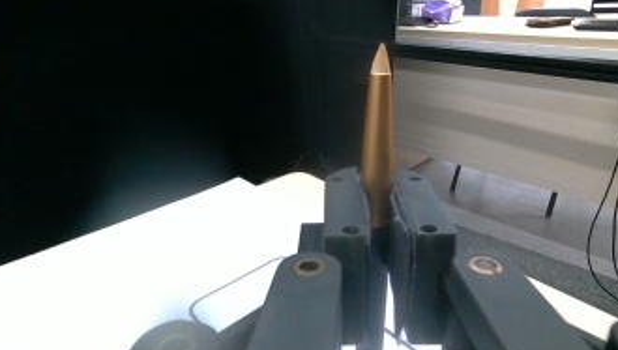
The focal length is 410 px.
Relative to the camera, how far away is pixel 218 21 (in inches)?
52.88

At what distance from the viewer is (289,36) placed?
1.469 m

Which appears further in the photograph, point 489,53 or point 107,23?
point 107,23

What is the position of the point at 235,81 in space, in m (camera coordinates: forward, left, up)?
(1.431, 0.253, 0.325)

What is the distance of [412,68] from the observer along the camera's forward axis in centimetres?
155.1

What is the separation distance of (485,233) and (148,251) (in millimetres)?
1392

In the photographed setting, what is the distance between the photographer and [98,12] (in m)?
1.121

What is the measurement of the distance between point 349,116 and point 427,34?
404mm

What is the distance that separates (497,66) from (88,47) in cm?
105.4

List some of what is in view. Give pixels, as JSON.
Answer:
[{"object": "pen", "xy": [375, 130]}]

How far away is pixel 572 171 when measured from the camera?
3.961ft

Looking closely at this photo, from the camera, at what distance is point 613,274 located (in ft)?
4.058

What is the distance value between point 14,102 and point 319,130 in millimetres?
901

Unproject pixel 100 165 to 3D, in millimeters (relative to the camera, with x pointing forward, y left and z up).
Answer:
(1215, 600, 27)

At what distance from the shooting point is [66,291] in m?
0.386

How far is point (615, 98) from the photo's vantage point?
41.41 inches

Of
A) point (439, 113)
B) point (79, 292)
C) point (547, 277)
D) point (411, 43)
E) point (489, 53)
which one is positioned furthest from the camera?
point (439, 113)

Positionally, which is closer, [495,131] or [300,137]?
[495,131]
